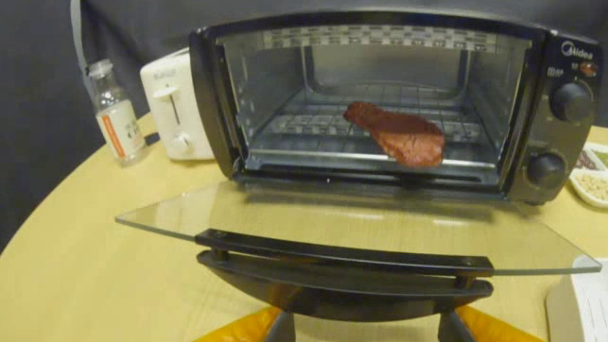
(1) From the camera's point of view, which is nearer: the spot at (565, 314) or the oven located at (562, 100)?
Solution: The spot at (565, 314) is nearer.
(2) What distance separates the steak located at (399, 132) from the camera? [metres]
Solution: 0.276 metres.
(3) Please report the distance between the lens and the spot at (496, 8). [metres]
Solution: The spot at (496, 8) sits about 0.425 metres away.
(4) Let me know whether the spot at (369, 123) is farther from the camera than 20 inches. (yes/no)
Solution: No
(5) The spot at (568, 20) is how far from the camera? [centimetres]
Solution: Somewhere near 36.9 centimetres.
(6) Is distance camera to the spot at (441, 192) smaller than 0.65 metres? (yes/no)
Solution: Yes
